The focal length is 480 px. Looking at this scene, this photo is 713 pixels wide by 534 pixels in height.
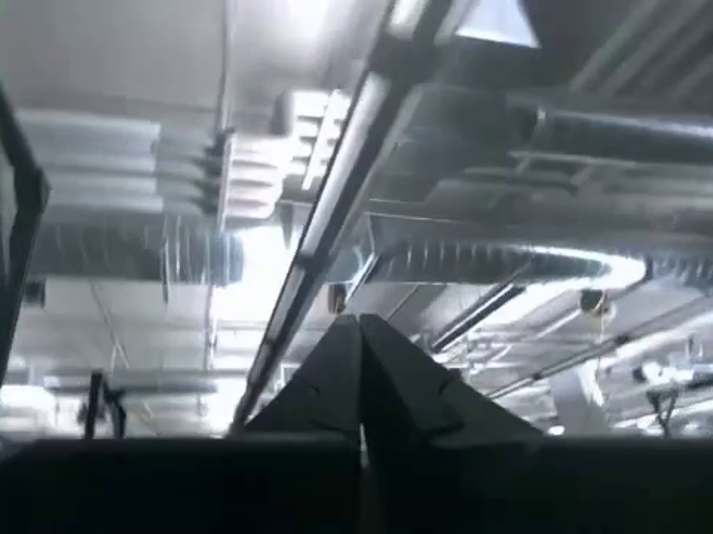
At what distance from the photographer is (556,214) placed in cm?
197.9

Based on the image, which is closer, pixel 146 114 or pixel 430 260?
pixel 146 114

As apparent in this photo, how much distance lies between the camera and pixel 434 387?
0.240 ft

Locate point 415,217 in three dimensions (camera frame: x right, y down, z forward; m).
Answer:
(0.222, -0.193, 1.881)

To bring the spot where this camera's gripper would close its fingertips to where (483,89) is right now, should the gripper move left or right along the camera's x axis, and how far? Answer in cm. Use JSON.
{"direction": "right", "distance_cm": 35.9}

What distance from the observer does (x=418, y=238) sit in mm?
1956

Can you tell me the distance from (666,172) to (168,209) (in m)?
1.831

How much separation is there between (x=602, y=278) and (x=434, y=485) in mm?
2403

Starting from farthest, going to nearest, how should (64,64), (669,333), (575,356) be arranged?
(575,356)
(669,333)
(64,64)

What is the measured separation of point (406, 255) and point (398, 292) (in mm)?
549

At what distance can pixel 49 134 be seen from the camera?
1.411 metres

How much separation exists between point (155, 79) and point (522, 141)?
1.136m

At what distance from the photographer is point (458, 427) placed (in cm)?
6.2

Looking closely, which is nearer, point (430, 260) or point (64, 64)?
point (64, 64)

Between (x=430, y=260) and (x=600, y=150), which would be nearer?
(x=600, y=150)

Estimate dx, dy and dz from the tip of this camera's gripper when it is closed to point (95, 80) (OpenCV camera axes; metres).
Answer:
(-0.736, -0.544, 1.173)

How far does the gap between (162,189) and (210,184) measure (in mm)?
174

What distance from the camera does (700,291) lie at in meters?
2.470

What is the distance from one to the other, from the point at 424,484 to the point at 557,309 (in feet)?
9.952

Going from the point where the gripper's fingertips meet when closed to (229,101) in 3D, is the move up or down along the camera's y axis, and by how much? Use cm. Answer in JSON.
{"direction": "up", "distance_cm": 51.1}

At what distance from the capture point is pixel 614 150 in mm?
1628

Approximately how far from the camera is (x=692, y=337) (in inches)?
118.96

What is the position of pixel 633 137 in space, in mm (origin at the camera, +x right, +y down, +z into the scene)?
(877, -414, 1596)

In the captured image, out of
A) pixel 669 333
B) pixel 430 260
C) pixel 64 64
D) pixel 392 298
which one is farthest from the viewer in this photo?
pixel 669 333

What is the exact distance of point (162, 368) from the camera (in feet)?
10.150

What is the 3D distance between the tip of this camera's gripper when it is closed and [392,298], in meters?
2.469

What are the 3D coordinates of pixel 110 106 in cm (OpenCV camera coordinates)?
(-73.1, -48.0, 135.8)
